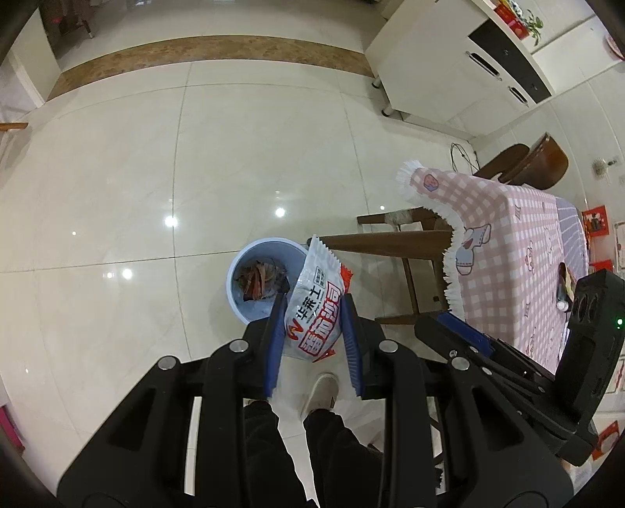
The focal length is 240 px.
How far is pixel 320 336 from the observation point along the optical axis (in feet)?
0.359

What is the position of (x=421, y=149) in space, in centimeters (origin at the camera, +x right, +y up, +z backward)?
(62.8, 53.7, -124.6)

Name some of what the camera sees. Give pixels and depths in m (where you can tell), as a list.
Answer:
- white sideboard (449, 58): 0.695 m
- pink checked tablecloth (508, 242): 0.245 m
- floor (156, 156): 0.754 m
- potted plant (533, 23)
- brown marble band (211, 54)

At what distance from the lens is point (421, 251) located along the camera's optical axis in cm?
46.4

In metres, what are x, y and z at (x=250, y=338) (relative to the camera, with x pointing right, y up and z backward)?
(-0.024, -0.037, -0.083)

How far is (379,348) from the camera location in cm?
7.7

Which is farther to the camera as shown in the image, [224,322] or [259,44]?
[259,44]

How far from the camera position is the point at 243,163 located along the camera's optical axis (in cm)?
87.3

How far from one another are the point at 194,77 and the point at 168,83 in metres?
0.131

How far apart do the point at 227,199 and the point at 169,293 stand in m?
0.398

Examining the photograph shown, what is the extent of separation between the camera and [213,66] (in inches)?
35.05

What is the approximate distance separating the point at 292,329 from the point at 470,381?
79 millimetres

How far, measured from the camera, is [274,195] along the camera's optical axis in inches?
35.27

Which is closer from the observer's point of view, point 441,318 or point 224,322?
point 441,318

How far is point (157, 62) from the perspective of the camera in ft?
2.583

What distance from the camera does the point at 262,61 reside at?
0.986 metres

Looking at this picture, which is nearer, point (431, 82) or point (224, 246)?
point (224, 246)

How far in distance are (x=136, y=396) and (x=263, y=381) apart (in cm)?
4.2
